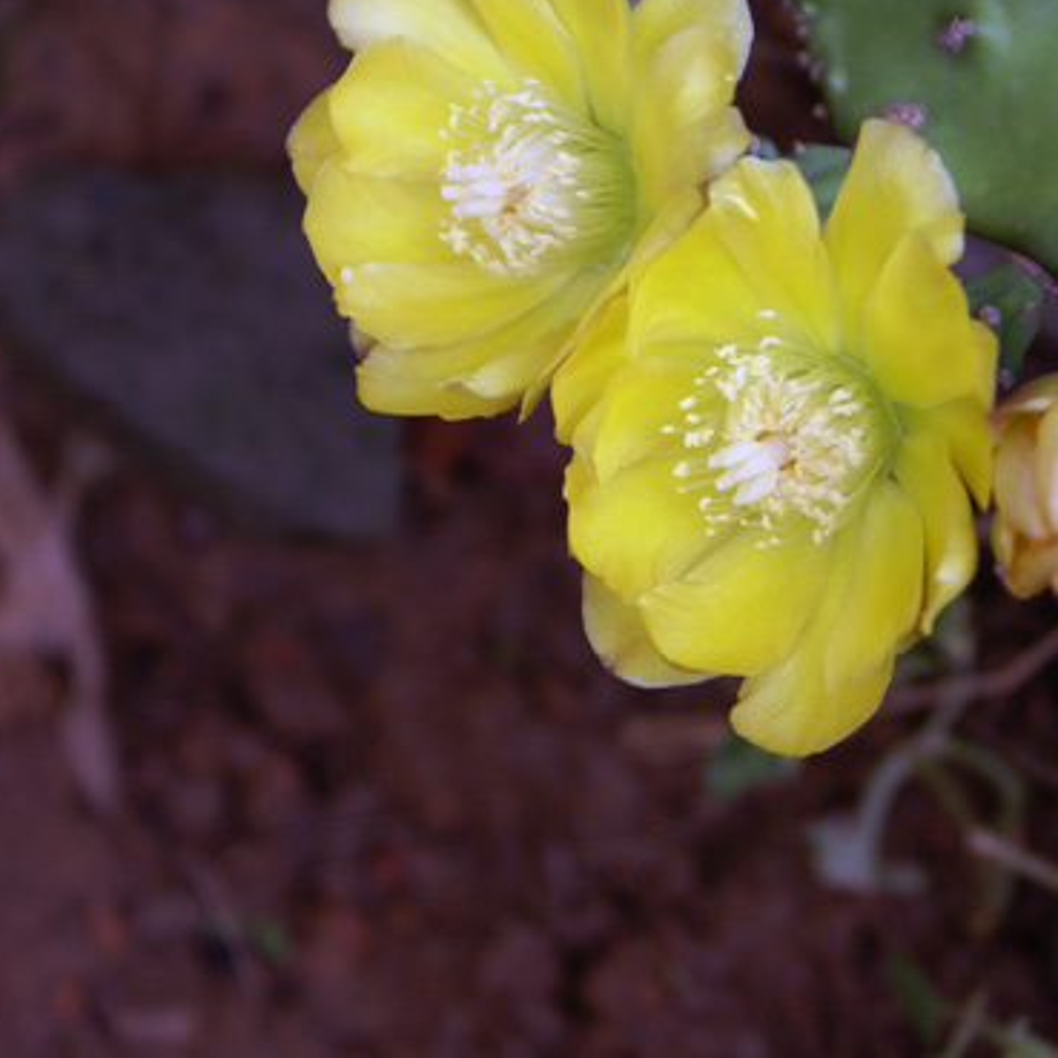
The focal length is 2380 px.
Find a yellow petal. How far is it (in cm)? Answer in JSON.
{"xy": [451, 302], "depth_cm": 29.1}
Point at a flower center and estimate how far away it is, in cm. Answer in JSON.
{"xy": [784, 437], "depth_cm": 27.5}
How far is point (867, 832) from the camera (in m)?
0.425
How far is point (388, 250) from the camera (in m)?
0.293
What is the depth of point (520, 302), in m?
0.295
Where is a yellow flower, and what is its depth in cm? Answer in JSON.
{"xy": [787, 442], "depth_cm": 27.4}
